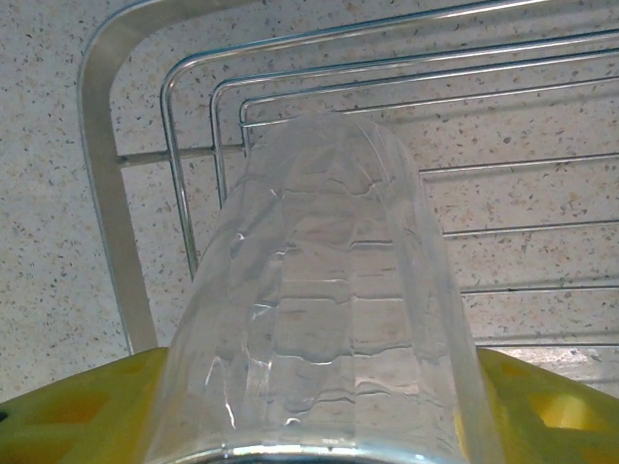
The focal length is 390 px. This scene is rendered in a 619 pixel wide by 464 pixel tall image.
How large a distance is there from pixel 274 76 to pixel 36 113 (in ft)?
0.460

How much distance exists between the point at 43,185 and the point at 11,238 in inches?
1.77

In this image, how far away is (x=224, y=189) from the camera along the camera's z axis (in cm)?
21.4

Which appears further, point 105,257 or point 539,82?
point 105,257

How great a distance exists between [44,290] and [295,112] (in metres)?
0.198

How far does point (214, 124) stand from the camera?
208 millimetres

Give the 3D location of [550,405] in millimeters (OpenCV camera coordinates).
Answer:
(43, 31, 68)

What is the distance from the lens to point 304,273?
0.255ft

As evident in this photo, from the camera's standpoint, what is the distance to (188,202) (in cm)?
22.1

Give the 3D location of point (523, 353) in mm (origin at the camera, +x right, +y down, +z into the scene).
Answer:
(120, 68, 215)

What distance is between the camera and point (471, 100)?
18.8 cm

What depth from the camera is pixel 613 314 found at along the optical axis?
7.99 inches

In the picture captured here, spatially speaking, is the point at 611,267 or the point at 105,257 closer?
the point at 611,267

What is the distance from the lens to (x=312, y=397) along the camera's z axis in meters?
0.060

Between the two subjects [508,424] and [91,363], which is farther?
[91,363]

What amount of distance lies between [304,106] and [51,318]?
213mm

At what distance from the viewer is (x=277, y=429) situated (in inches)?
2.27

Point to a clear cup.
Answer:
(322,293)
